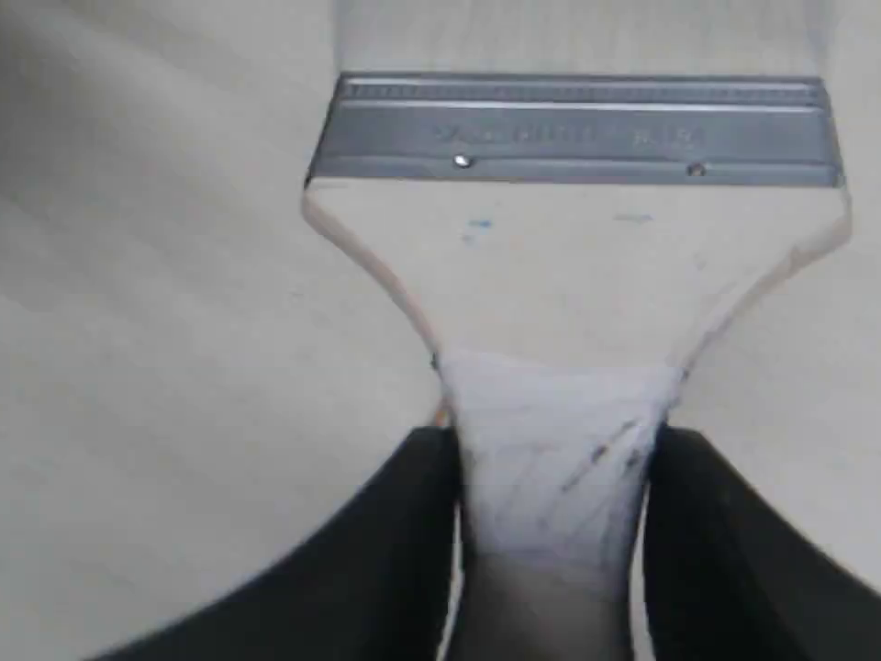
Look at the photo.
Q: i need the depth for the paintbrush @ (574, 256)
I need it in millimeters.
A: ~119 mm
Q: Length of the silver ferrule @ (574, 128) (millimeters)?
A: ~79 mm
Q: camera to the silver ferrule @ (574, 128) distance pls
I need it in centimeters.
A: ~12.9 cm
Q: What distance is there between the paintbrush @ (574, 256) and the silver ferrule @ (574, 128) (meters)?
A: ~0.023 m
